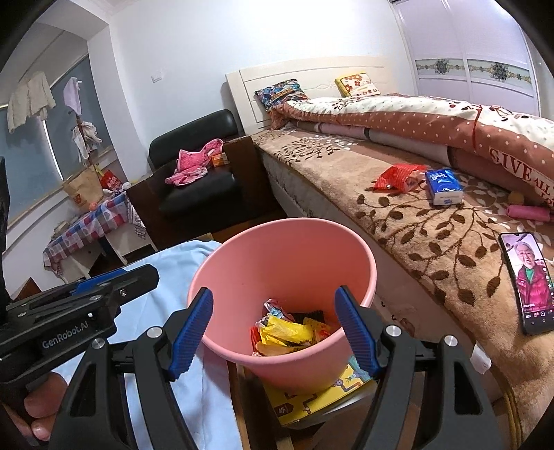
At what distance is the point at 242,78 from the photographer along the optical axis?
4.721 ft

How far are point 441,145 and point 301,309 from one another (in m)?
0.47

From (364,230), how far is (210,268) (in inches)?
10.34

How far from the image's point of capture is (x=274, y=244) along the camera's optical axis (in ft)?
1.10

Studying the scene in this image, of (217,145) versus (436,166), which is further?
(217,145)

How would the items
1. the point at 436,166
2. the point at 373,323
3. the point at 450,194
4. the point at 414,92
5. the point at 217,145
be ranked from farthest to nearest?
the point at 414,92
the point at 217,145
the point at 436,166
the point at 450,194
the point at 373,323

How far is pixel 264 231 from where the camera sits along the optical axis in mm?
330

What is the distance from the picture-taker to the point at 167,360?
0.06 meters

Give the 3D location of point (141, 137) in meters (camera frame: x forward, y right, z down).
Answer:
(1.547, -1.254, -0.905)

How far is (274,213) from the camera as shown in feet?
4.63

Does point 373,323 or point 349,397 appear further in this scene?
point 349,397

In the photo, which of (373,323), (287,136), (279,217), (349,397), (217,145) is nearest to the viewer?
(373,323)

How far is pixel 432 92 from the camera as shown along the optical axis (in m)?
1.65

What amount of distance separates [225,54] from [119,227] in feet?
5.69

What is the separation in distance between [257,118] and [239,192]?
30.96 inches

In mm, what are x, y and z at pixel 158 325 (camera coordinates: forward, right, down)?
(257, -171, 132)

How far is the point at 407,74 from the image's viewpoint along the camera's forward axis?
5.531ft

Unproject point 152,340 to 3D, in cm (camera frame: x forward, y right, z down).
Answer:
(6.6, -4.8, 4.1)

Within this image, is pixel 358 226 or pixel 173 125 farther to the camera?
pixel 173 125

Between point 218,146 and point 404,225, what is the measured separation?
1.56m

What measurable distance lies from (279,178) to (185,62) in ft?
5.11

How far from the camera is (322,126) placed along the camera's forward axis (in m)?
0.91

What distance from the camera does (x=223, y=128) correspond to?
156.9 cm
